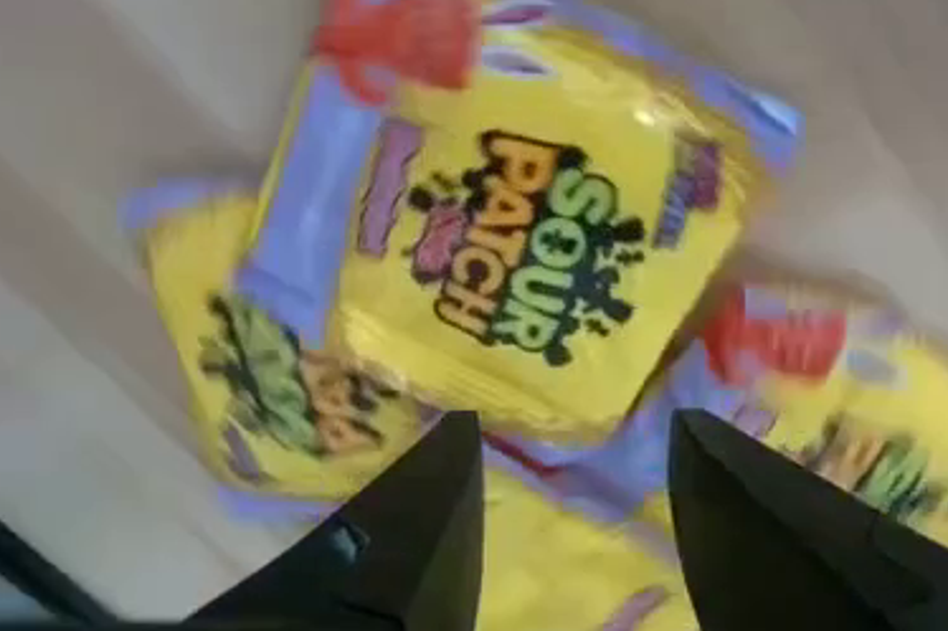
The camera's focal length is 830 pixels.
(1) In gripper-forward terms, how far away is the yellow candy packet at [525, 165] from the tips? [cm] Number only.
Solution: 4.1
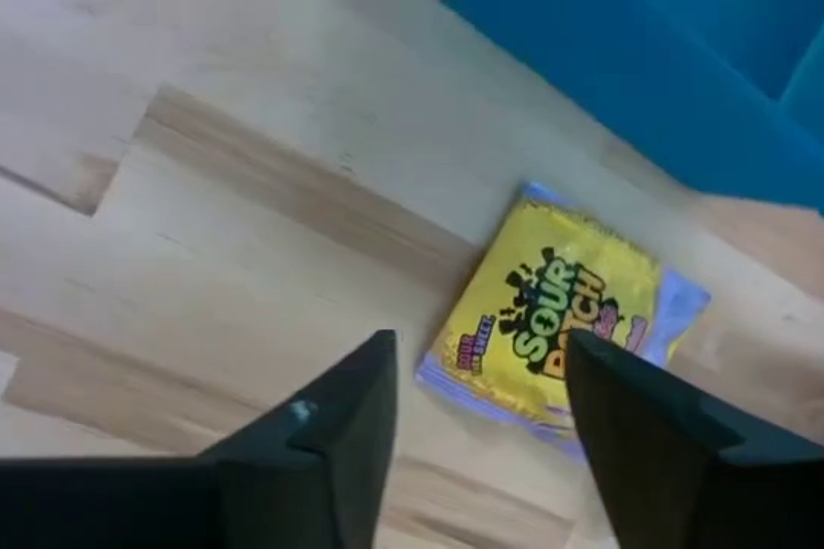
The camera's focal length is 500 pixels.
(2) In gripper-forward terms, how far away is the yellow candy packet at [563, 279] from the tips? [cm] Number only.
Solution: 5.4
